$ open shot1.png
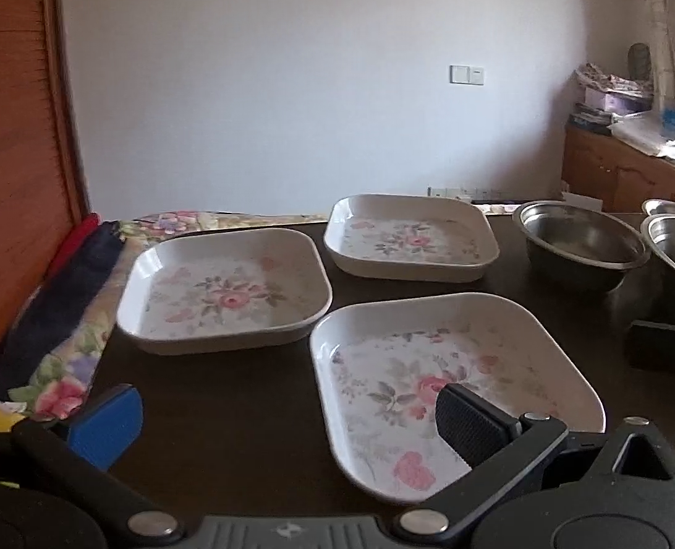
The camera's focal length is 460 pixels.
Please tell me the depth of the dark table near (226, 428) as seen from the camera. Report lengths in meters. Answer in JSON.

{"answer_m": 0.218}

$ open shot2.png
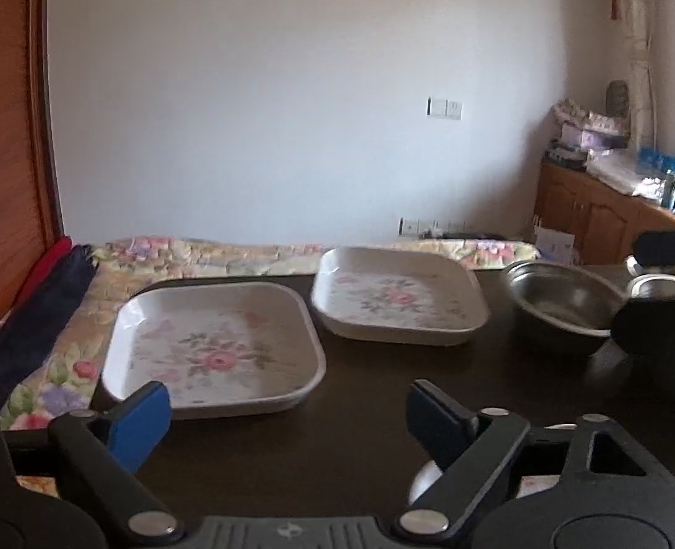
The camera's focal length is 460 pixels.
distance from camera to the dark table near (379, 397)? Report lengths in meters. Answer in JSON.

{"answer_m": 0.287}

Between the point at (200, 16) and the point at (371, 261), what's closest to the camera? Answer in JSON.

{"answer": "point at (371, 261)"}

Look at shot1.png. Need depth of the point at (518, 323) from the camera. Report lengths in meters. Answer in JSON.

{"answer_m": 0.270}

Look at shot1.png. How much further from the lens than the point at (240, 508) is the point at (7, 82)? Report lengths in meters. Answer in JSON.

{"answer_m": 0.495}

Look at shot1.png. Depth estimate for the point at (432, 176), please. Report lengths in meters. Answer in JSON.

{"answer_m": 2.041}

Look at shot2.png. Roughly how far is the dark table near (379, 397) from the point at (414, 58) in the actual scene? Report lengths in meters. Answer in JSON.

{"answer_m": 1.841}

